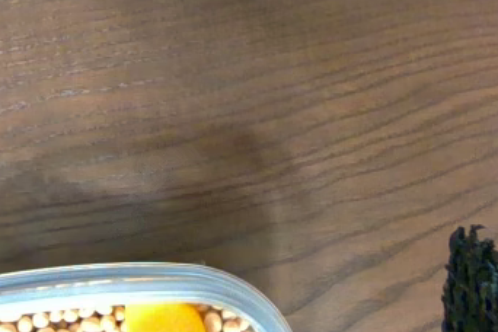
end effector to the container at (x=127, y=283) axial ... 51 mm
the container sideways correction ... left by 23 mm
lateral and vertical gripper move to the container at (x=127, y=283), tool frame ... left by 23 mm, down by 43 mm
